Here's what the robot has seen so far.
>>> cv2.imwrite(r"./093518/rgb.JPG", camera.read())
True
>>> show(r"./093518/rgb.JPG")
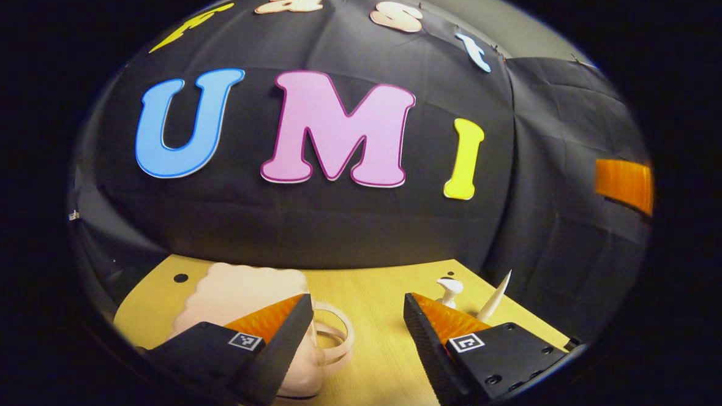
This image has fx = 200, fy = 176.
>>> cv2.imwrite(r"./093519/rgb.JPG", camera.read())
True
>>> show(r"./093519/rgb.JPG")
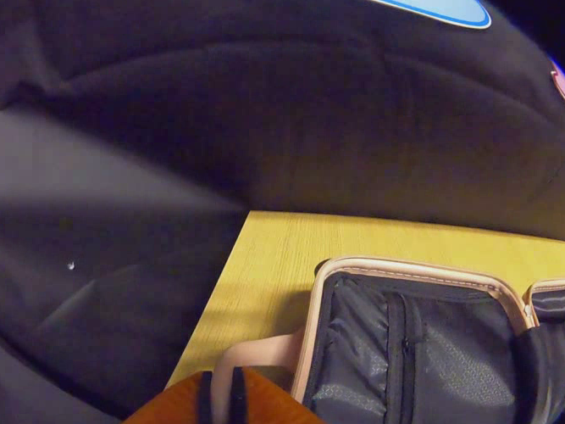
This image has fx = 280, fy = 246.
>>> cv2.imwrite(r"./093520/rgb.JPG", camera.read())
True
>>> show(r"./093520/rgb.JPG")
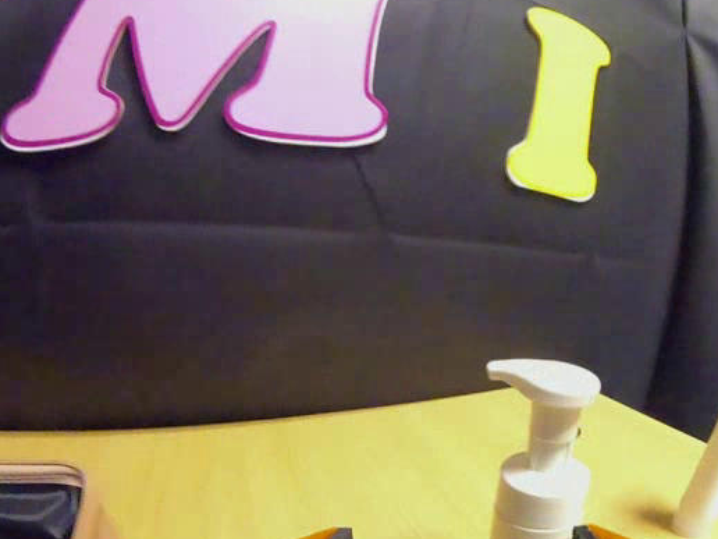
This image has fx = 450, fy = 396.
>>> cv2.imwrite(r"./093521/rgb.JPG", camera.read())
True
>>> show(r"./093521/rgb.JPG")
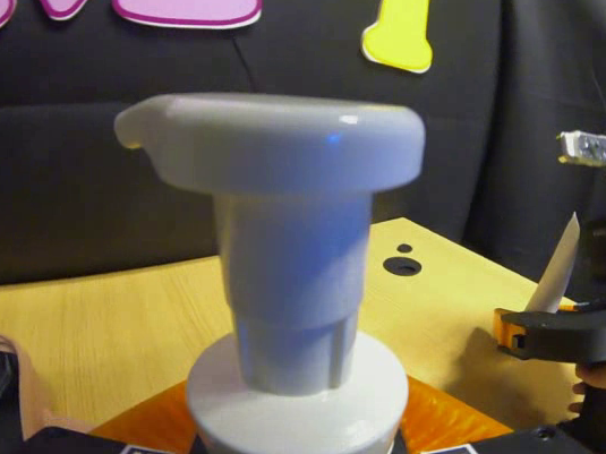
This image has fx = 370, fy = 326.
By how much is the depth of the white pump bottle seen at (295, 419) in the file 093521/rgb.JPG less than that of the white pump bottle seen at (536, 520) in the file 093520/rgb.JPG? 10.7 cm
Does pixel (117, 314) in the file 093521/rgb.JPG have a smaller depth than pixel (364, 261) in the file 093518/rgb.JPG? Yes
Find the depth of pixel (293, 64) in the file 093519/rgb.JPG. Approximately 23.2 cm
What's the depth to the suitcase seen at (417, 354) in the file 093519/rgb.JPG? Approximately 15.2 cm
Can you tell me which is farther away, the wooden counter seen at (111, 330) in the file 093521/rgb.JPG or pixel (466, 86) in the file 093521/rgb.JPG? Pixel (466, 86) in the file 093521/rgb.JPG
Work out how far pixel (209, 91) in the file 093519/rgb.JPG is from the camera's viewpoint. Approximately 25.6 cm
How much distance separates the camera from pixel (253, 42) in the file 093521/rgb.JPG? Approximately 35.8 cm
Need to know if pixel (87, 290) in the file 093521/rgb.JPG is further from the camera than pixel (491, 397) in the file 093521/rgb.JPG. Yes
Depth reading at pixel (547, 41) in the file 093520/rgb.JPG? Approximately 48.9 cm
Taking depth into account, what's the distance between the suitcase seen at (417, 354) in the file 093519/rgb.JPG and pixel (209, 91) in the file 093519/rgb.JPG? Approximately 32.1 cm
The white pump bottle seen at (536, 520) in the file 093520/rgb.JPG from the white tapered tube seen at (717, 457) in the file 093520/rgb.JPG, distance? Approximately 20.3 cm
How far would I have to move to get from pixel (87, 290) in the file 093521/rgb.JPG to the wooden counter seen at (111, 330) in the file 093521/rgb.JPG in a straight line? Approximately 8.8 cm
